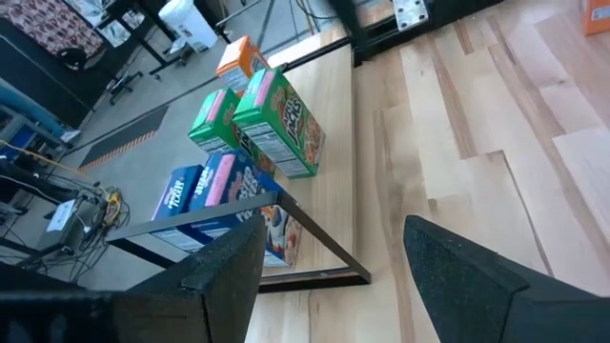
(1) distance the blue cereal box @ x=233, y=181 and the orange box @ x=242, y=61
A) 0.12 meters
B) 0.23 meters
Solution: B)
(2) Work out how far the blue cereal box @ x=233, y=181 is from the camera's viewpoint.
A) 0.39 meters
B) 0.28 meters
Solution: B)
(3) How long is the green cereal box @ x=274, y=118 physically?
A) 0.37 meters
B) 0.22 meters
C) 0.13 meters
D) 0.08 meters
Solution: C)
